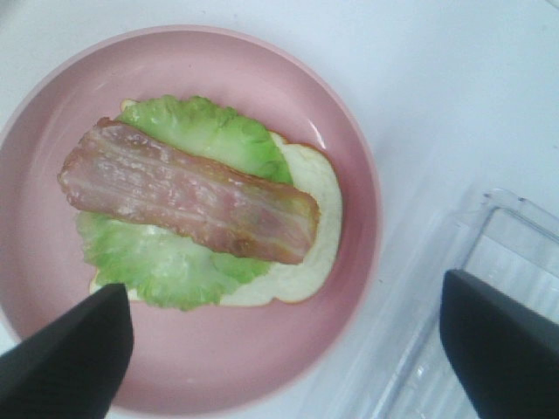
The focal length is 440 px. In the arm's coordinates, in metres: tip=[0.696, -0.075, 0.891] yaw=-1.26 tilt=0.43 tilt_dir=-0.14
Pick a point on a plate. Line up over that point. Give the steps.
Plate: at (206, 358)
Spot straight below the gripper: (231, 255)
Error right in the image ≈ -0.011 m
Error up in the image ≈ -0.063 m
Image right, in the arm's axes = (cos(yaw), sin(yaw)) = (cos(-1.26), sin(-1.26)) = (0.306, -0.952)
Image up, in the arm's axes = (-sin(yaw), cos(yaw)) = (0.952, 0.306)
Move = error right × image right + error up × image up = -0.011 × (0.306, -0.952) + (-0.063) × (0.952, 0.306) = (-0.063, -0.009) m
New position = tip + move = (0.696, -0.075) + (-0.063, -0.009) = (0.633, -0.084) m
Distance to move = √((-0.063)² + (-0.009)²) = 0.064 m
Lined up already (within 0.02 m)? 0.064 ≥ 0.02, so no
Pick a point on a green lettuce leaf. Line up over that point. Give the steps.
Green lettuce leaf: at (171, 271)
Spot straight below the gripper: (231, 255)
Error right in the image ≈ -0.031 m
Error up in the image ≈ -0.008 m
Image right, in the arm's axes = (cos(yaw), sin(yaw)) = (cos(-1.26), sin(-1.26)) = (0.306, -0.952)
Image up, in the arm's axes = (-sin(yaw), cos(yaw)) = (0.952, 0.306)
Move = error right × image right + error up × image up = -0.031 × (0.306, -0.952) + (-0.008) × (0.952, 0.306) = (-0.017, 0.027) m
New position = tip + move = (0.696, -0.075) + (-0.017, 0.027) = (0.679, -0.048) m
Distance to move = √((-0.017)² + 0.027²) = 0.032 m
Lined up already (within 0.02 m)? 0.032 ≥ 0.02, so no
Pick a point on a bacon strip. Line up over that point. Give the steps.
Bacon strip: at (123, 175)
Spot straight below the gripper: (231, 255)
Error right in the image ≈ -0.055 m
Error up in the image ≈ 0.043 m
Image right, in the arm's axes = (cos(yaw), sin(yaw)) = (cos(-1.26), sin(-1.26)) = (0.306, -0.952)
Image up, in the arm's axes = (-sin(yaw), cos(yaw)) = (0.952, 0.306)
Move = error right × image right + error up × image up = -0.055 × (0.306, -0.952) + 0.043 × (0.952, 0.306) = (0.024, 0.066) m
New position = tip + move = (0.696, -0.075) + (0.024, 0.066) = (0.720, -0.009) m
Distance to move = √(0.024² + 0.066²) = 0.070 m
Lined up already (within 0.02 m)? 0.070 ≥ 0.02, so no
